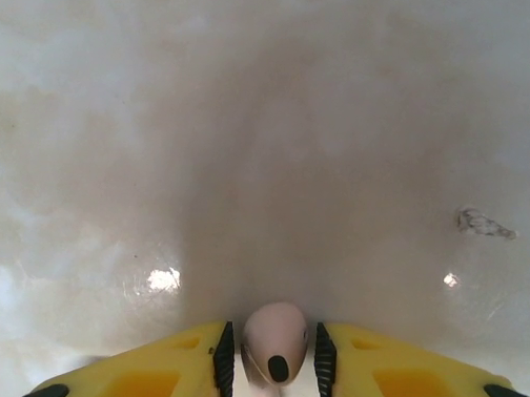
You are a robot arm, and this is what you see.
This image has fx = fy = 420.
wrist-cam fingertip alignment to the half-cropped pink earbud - Left: 0.0 cm, up: 0.7 cm
